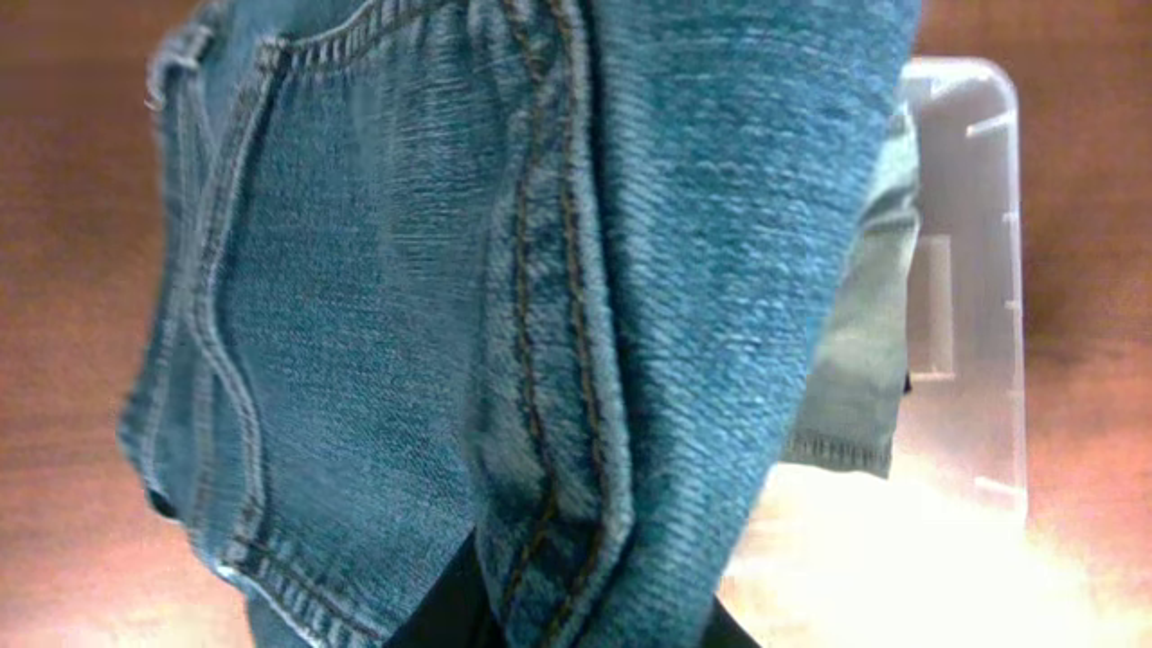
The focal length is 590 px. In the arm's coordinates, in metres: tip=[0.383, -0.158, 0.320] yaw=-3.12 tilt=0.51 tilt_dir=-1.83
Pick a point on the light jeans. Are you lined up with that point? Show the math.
Light jeans: at (864, 342)
Where the gripper would land: (505, 384)
Offset right in the image ~ 0.218 m
Offset up in the image ~ 0.031 m
Image right, in the arm's axes = (cos(yaw), sin(yaw)) = (cos(-3.12), sin(-3.12)) = (-1.000, -0.022)
Image up, in the arm's axes = (-sin(yaw), cos(yaw)) = (0.022, -1.000)
Move = offset right * image right + offset up * image up = 0.218 * (-1.000, -0.022) + 0.031 * (0.022, -1.000) = (-0.217, -0.036) m
Goal = tip + move = (0.383, -0.158) + (-0.217, -0.036) = (0.166, -0.194) m
Distance to move = sqrt((-0.217)**2 + (-0.036)**2) = 0.220 m
Lined up (within 0.02 m)? 0.220 >= 0.02, so no
